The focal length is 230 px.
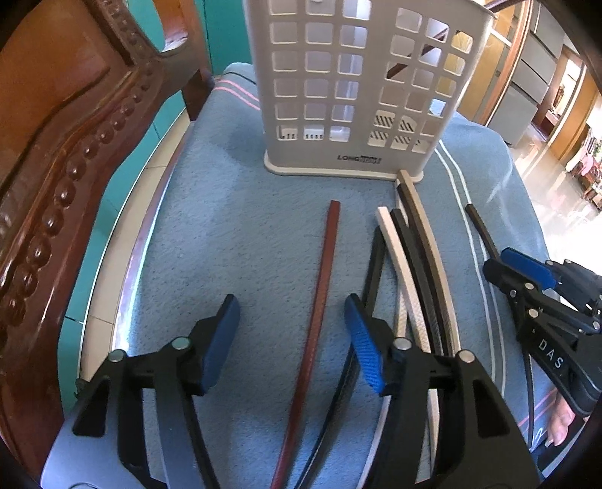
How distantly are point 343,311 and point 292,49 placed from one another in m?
0.135

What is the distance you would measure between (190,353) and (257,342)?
0.039 metres

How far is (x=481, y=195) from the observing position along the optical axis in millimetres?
155

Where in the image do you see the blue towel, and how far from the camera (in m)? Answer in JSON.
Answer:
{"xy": [226, 233], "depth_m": 0.133}

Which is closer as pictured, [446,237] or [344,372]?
[344,372]

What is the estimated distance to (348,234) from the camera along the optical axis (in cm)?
13.6

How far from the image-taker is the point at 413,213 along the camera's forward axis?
137mm

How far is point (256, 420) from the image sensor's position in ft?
0.279

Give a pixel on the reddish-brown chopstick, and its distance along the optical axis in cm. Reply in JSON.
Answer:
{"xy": [320, 312], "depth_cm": 11.2}

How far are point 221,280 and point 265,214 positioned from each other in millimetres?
48

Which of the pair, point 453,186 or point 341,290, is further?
point 453,186

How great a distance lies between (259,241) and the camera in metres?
0.132

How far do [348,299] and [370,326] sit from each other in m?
0.024

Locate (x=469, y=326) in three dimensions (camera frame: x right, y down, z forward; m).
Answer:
(0.112, 0.052, 0.106)

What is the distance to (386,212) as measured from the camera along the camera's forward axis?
0.433ft

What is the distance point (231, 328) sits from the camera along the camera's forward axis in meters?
0.100

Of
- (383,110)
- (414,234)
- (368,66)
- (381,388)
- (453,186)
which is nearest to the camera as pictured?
(381,388)

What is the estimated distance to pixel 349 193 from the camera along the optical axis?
0.152m

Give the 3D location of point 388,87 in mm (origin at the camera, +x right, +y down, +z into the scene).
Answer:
(53, -84, 96)
